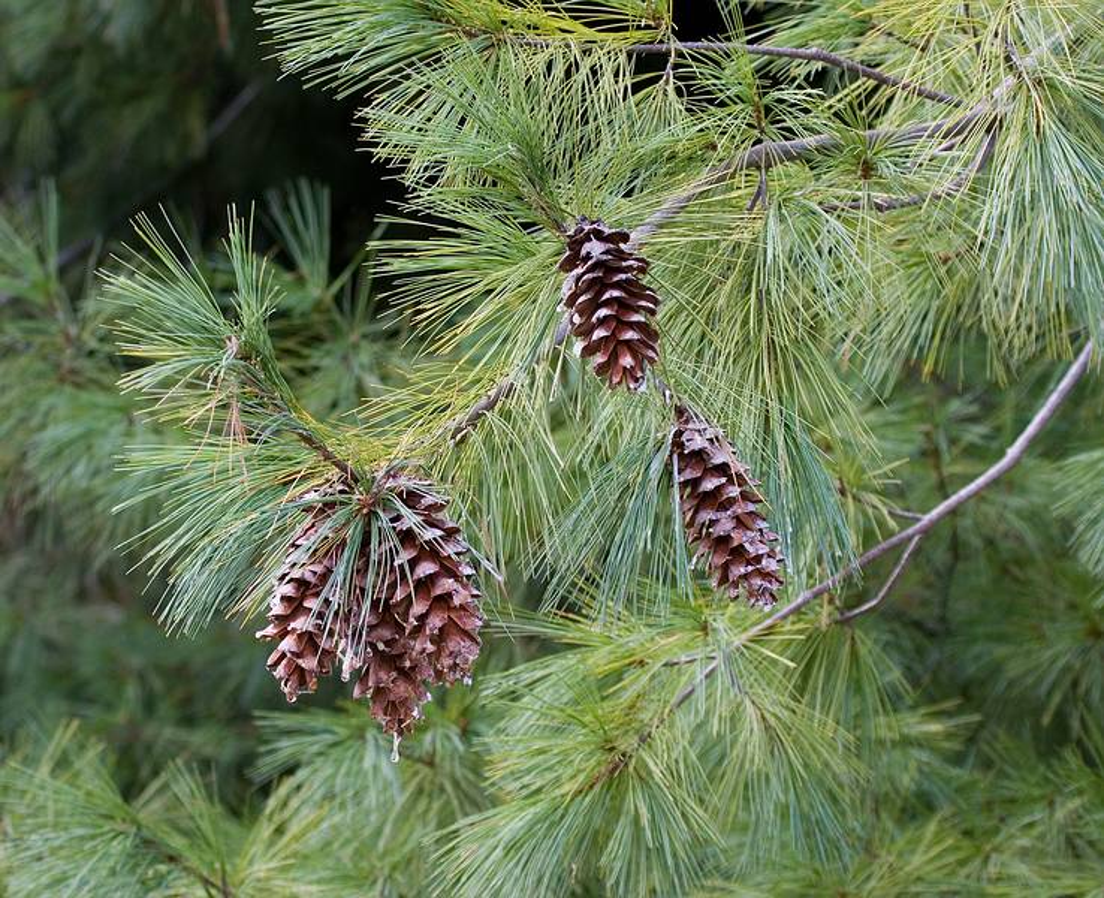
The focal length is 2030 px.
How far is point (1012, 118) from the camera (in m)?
1.23
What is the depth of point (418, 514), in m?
1.11
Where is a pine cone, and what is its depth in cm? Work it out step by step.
Pixel: (419, 609)
Endpoints: (404, 732), (428, 484)
Size in the image = √((428 - 404)² + (732 - 484)²) = 249 px
Real size ≈ 13.5 cm
Distance from the camera = focal length · real size / size in the image = 2030 · 13.5 / 249 = 110.1 cm
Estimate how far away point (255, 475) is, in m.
1.16
